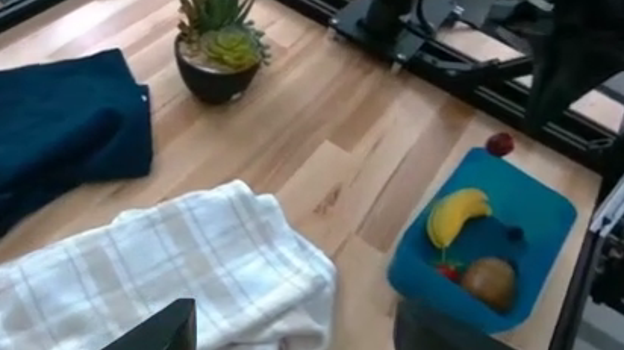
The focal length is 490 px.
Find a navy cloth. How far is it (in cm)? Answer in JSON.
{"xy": [40, 128], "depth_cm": 51.9}
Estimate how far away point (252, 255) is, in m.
0.471
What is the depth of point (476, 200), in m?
0.542
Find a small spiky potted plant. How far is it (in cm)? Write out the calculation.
Pixel: (218, 46)
Edge pixels: (174, 43), (253, 26)
Apparent size = √((253 - 174)² + (43 - 26)²) = 81 px
True size ≈ 9.3 cm
Depth = focal length × true size / apparent size = 490 × 9.3 / 81 = 56.3 cm
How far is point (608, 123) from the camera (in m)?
0.706
